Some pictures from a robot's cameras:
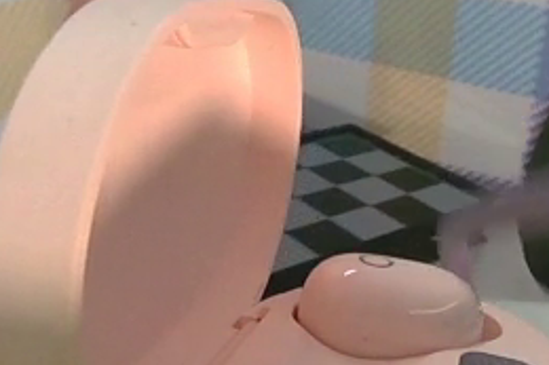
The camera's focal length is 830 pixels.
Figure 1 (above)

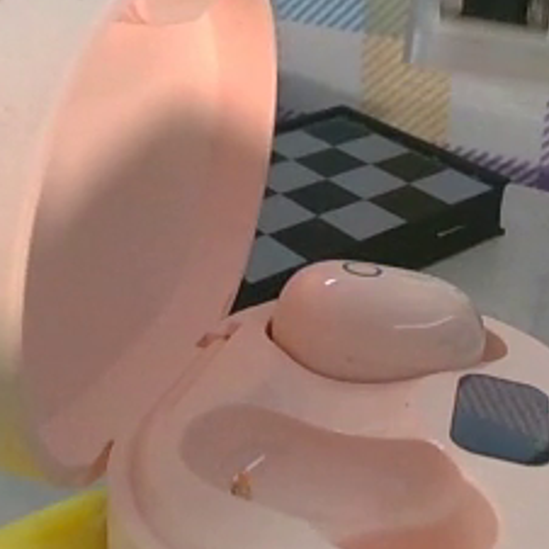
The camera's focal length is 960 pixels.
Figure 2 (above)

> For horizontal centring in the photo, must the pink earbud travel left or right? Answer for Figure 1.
left
